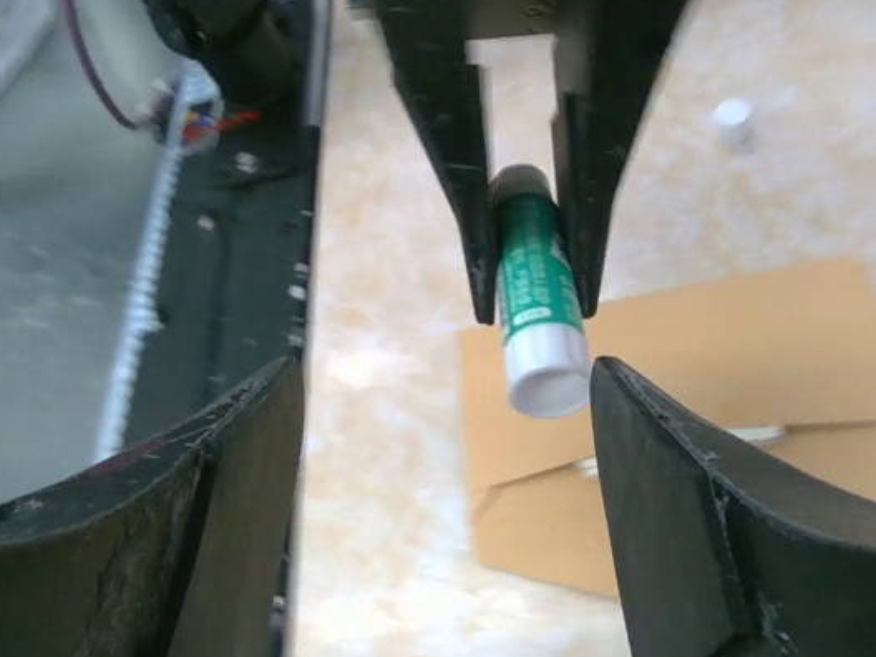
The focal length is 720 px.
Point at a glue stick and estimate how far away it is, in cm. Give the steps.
Pixel: (541, 319)
Edges: (499, 295), (573, 287)
Size in pixels = sqrt((573 - 499)^2 + (295 - 287)^2) = 74 px
Real size ≈ 1.7 cm
Depth = focal length * real size / size in pixels = 720 * 1.7 / 74 = 16.5 cm
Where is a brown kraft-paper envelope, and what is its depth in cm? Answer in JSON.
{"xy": [767, 345], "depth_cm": 36.3}
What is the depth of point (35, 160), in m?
0.600
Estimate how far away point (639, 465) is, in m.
0.109
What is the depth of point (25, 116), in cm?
63.7
